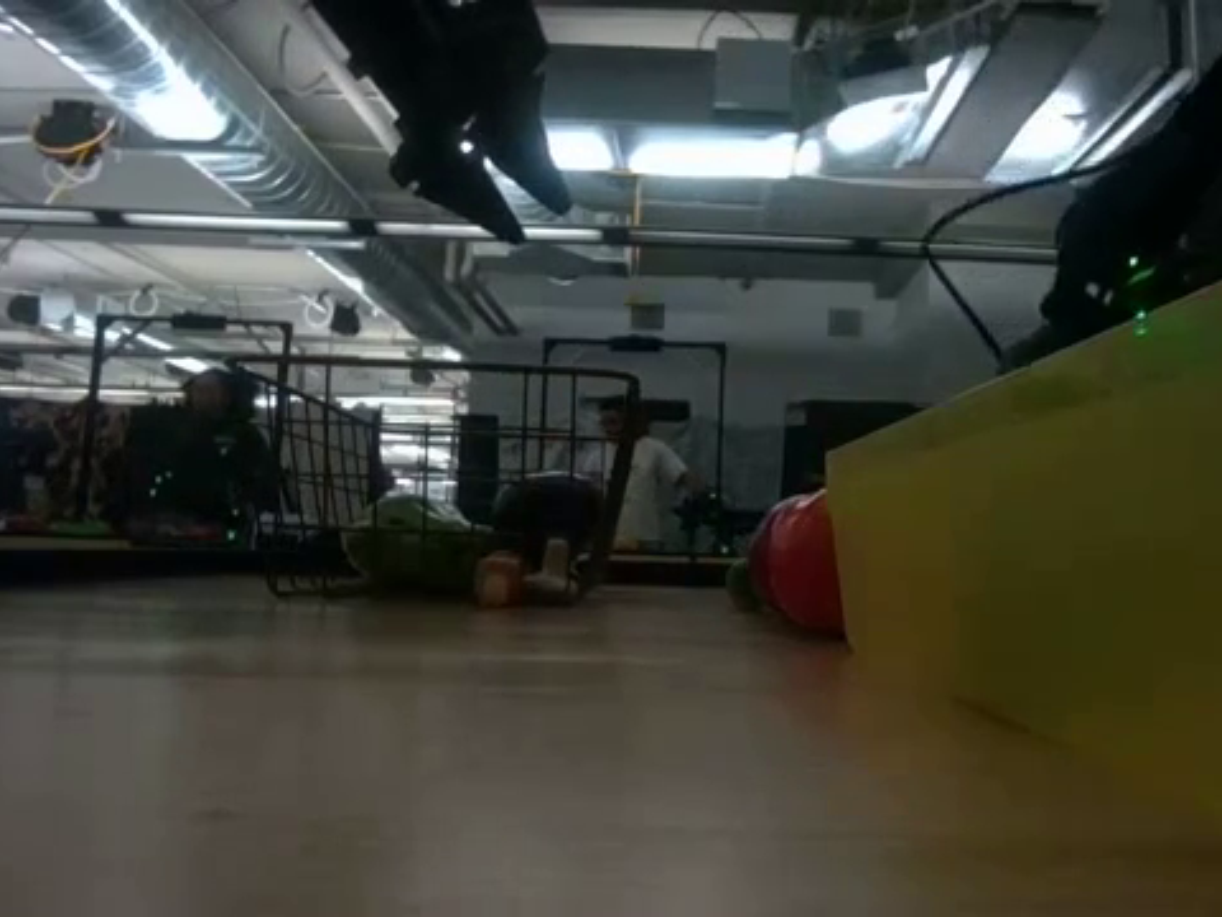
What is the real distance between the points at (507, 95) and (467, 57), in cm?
3.5
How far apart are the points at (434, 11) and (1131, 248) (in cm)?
47.0
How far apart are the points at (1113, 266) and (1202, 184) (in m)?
0.081
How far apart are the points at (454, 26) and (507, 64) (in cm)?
8.1
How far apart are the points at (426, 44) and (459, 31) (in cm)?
2.3
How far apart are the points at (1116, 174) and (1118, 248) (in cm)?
5.3
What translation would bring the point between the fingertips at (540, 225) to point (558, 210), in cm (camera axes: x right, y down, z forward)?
1.9, 0.2, -4.0
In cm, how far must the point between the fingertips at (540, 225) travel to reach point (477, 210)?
5.4
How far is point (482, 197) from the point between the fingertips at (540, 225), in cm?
5.6
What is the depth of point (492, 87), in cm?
44.7
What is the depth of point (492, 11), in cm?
51.6
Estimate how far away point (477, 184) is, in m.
0.580
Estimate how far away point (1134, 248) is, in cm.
55.6
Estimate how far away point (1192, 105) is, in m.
0.541
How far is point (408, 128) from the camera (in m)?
0.521
